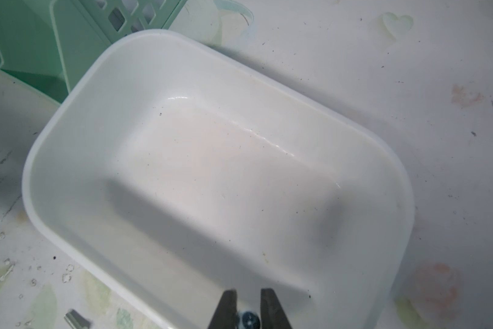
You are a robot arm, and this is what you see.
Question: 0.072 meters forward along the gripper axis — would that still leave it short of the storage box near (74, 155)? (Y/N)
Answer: Y.

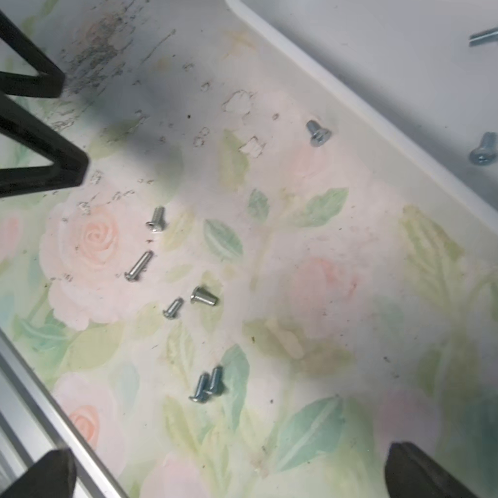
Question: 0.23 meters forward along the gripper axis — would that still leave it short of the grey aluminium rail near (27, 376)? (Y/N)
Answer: N.

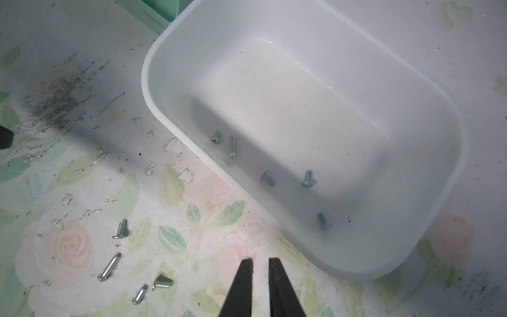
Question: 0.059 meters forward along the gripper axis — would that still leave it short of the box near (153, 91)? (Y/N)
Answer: Y.

